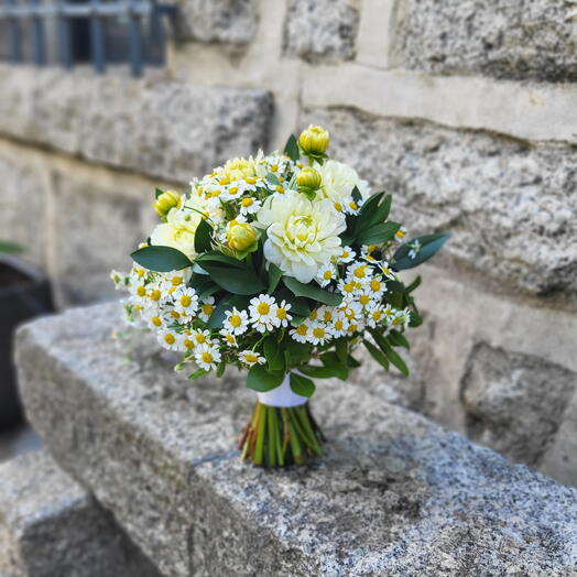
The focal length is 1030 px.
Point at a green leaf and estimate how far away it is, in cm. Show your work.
Pixel: (161, 259)
Edges: (131, 256), (192, 263)
Size in the image = √((192 − 131)² + (263 − 256)²) = 61 px
True size ≈ 5.4 cm
Depth = focal length × true size ÷ size in the image = 1030 × 5.4 ÷ 61 = 91.2 cm
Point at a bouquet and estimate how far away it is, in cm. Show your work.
Pixel: (278, 284)
Edges: (264, 463), (291, 139)
Size in the image = √((291 − 264)² + (463 − 139)²) = 325 px
True size ≈ 29.1 cm
Depth = focal length × true size ÷ size in the image = 1030 × 29.1 ÷ 325 = 92.2 cm
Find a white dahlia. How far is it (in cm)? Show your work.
Pixel: (300, 233)
Edges: (272, 196), (324, 264)
Size in the image = √((324 − 272)² + (264 − 196)²) = 86 px
True size ≈ 7.4 cm
Depth = focal length × true size ÷ size in the image = 1030 × 7.4 ÷ 86 = 88.6 cm
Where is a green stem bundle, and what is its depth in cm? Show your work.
Pixel: (281, 436)
Edges: (239, 439), (322, 433)
Size in the image = √((322 − 239)² + (439 − 433)²) = 83 px
True size ≈ 8.2 cm
Depth = focal length × true size ÷ size in the image = 1030 × 8.2 ÷ 83 = 101.8 cm
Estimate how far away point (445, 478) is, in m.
1.008
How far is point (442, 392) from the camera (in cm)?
116.3
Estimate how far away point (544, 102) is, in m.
0.996
